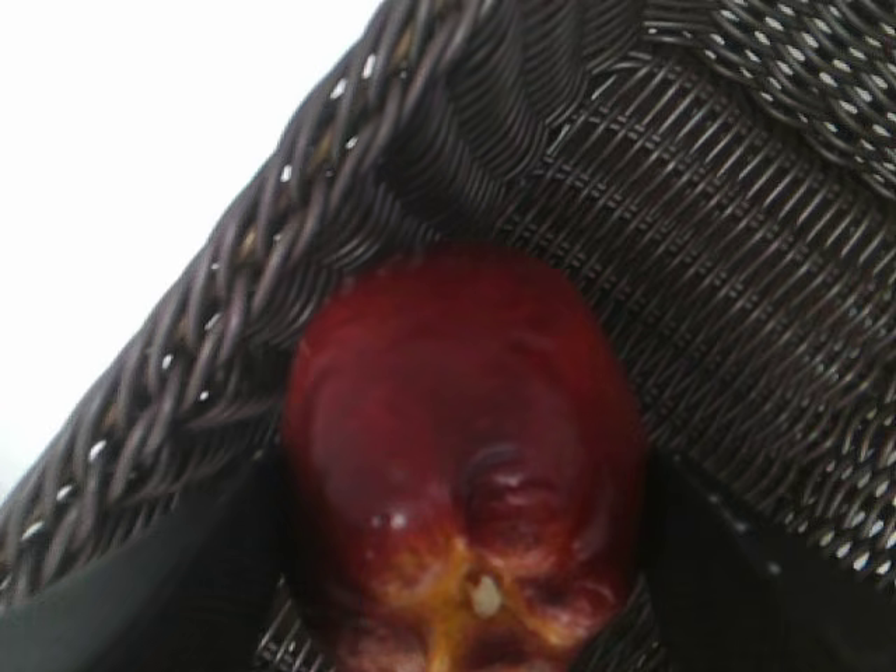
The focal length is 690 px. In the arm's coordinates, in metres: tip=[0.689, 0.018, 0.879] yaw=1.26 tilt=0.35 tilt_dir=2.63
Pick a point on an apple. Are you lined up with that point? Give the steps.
Apple: at (462, 434)
Where the gripper would land: (461, 494)
Gap right in the picture ≈ -0.002 m
Gap up in the picture ≈ 0.015 m
Picture right, in the arm's axes = (cos(yaw), sin(yaw)) = (cos(1.26), sin(1.26)) = (0.306, 0.952)
Picture up, in the arm's axes = (-sin(yaw), cos(yaw)) = (-0.952, 0.306)
Move = gap right × picture right + gap up × picture up = -0.002 × (0.306, 0.952) + 0.015 × (-0.952, 0.306) = (-0.015, 0.003) m
New position = tip + move = (0.689, 0.018) + (-0.015, 0.003) = (0.674, 0.021) m
Length of the move = √((-0.015)² + 0.003²) = 0.015 m
Lined up (within 0.02 m)? 0.015 < 0.02, so yes
